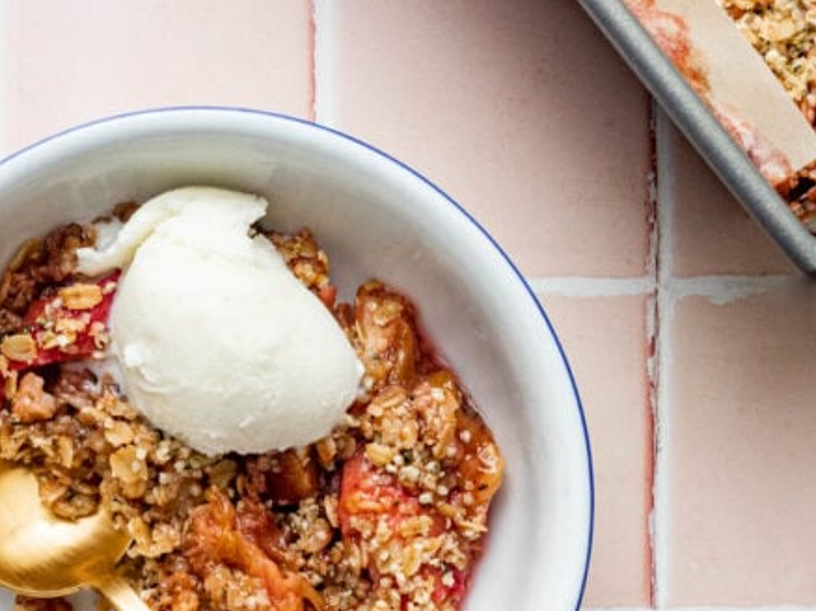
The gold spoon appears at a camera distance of 51.6 cm.
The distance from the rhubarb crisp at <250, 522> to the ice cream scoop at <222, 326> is 4.4 cm.
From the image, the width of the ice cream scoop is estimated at 4.1 cm.
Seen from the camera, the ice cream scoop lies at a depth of 49.8 cm.
